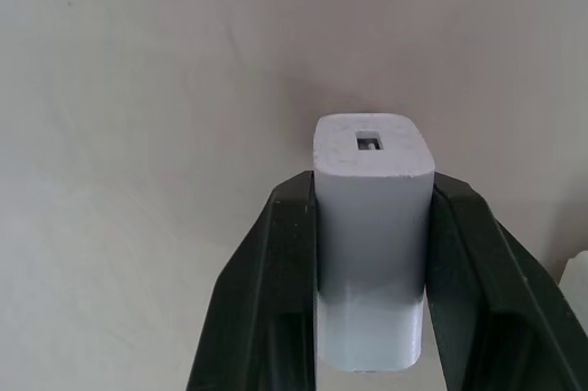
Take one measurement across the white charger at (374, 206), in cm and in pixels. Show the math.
True span ≈ 5.4 cm
Edge pixels: (374, 114), (374, 371)
Apparent span = 371 - 114 = 257 px
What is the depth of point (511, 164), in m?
0.113
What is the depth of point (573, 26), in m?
0.100
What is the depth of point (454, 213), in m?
0.074
